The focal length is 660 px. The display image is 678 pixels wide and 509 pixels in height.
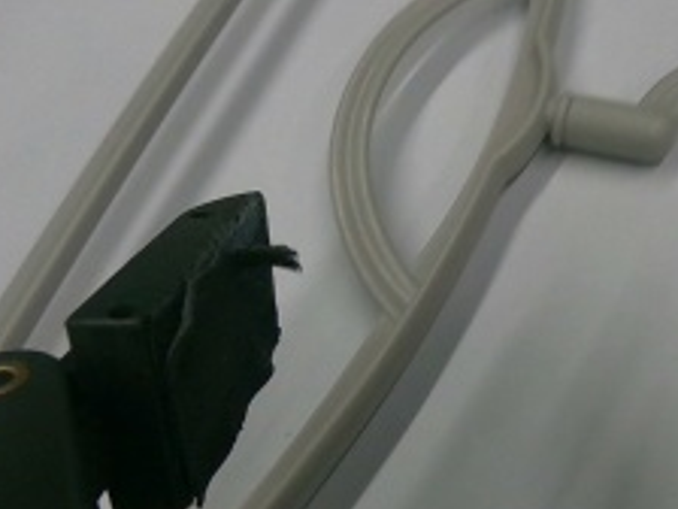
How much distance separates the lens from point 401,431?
5.40 inches

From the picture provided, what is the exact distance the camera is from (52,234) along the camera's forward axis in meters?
0.201

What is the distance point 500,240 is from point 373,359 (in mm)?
41

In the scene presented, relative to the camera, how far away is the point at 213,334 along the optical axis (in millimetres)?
87

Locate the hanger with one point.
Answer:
(419, 340)

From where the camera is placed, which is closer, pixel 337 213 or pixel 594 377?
pixel 594 377

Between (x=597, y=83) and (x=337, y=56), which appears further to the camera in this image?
(x=337, y=56)

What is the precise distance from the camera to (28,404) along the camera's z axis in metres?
0.073

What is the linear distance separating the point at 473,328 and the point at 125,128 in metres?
0.131

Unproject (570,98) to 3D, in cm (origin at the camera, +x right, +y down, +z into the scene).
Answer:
(6.0, -4.0, 16.3)

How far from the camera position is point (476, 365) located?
13.9 cm

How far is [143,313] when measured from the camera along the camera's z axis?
76mm

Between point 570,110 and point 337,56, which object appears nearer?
point 570,110

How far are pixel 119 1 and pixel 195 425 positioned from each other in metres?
0.216

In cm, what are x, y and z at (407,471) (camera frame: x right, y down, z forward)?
(1.4, 4.4, 13.3)

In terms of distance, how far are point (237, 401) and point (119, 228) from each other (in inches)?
4.51

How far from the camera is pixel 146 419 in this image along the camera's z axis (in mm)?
78

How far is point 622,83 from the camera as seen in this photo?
0.166m
